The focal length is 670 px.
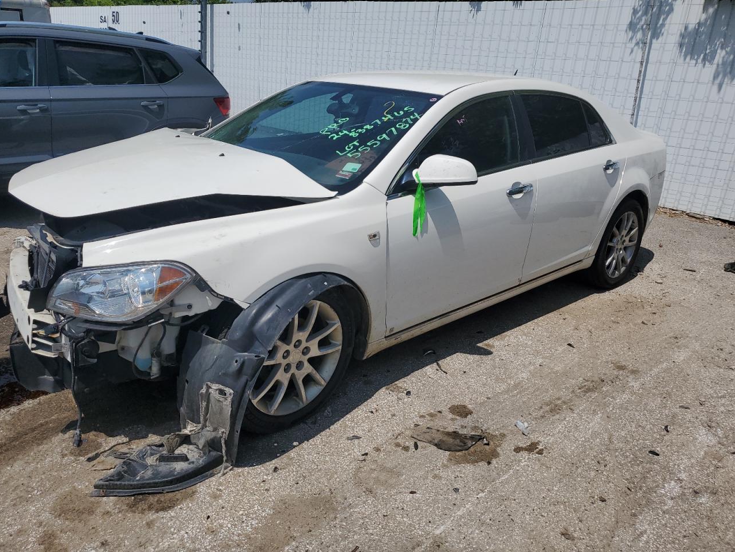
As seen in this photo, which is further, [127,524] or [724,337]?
[724,337]

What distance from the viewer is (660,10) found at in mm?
8025

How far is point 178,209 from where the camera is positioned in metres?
3.29

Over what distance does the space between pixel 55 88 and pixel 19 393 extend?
12.4 ft

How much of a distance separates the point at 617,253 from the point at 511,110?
6.09ft

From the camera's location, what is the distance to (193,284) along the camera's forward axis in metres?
2.86

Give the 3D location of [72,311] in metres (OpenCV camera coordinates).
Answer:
(-1.24, 0.15, 2.81)

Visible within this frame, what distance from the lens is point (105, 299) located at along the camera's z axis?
282cm

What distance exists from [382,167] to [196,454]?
68.2 inches

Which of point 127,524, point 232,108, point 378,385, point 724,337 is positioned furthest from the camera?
point 232,108

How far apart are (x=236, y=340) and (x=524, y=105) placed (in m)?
2.61

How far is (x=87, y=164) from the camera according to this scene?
11.9 feet

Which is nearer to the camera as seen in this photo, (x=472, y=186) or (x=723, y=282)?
(x=472, y=186)

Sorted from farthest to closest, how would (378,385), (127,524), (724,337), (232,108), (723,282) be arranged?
(232,108) > (723,282) > (724,337) > (378,385) > (127,524)

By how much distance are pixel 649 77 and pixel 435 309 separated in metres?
5.88

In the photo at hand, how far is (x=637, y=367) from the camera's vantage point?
4346 millimetres

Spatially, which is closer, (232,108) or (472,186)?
(472,186)

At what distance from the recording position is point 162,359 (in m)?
3.06

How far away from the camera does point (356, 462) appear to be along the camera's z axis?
3.21 m

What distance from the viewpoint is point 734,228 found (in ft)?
25.4

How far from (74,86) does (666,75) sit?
6.67 m

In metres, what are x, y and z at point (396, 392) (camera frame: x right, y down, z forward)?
(0.16, 0.67, 3.85)

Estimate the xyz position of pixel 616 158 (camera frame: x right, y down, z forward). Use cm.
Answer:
(190, -89, 508)
